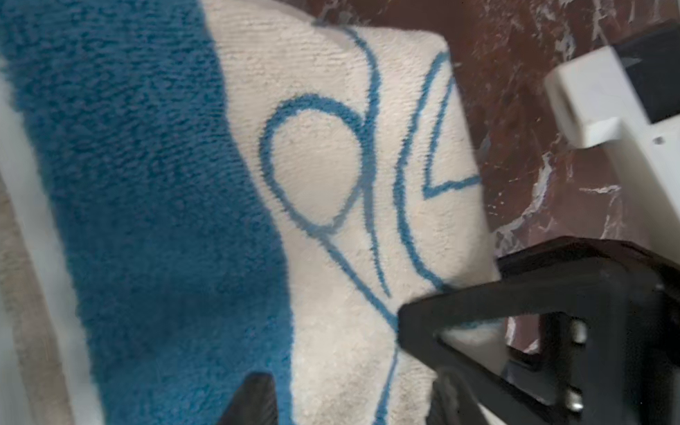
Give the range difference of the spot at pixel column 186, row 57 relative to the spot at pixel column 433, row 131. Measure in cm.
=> -6.2cm
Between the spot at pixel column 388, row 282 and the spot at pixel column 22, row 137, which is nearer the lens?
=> the spot at pixel column 22, row 137
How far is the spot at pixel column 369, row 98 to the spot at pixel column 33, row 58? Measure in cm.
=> 10.2cm
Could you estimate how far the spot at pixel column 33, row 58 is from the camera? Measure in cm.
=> 9.9cm
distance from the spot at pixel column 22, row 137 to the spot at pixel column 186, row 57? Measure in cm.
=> 4.2cm
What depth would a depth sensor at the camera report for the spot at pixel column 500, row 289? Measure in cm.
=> 17.1cm
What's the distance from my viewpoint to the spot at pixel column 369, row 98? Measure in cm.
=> 16.6cm
